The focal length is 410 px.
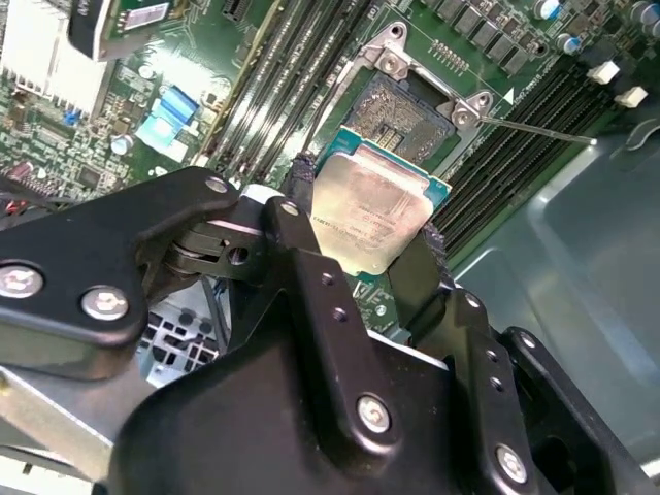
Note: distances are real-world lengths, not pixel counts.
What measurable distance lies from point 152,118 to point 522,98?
0.624 ft

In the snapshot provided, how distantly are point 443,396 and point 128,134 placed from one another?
0.214 metres

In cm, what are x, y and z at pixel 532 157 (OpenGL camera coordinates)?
(11.1, 4.8, -22.0)

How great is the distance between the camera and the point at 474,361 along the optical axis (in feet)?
0.292

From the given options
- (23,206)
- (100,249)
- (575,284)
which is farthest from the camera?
(23,206)

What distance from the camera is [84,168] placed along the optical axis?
0.774 ft

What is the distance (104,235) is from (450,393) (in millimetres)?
75

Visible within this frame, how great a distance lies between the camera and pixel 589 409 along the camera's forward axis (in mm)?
97

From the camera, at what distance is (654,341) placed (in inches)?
5.75

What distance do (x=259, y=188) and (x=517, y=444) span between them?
0.299 ft

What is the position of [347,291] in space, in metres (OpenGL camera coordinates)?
(0.004, -0.010, -0.085)

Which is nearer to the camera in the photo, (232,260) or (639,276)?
(232,260)

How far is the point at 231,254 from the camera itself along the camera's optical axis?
4.17 inches

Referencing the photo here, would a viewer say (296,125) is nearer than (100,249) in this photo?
No

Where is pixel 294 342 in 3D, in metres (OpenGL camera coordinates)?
(-0.006, -0.018, -0.076)

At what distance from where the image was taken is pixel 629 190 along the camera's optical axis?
187 millimetres

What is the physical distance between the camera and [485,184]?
22.9cm

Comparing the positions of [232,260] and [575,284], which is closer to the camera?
[232,260]

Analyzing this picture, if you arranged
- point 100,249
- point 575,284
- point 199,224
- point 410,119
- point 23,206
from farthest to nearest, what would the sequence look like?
point 23,206 > point 410,119 > point 575,284 > point 199,224 > point 100,249

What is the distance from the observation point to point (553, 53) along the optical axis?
7.56 inches

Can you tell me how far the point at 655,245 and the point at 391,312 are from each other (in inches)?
6.45

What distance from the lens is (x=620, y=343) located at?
0.156 meters
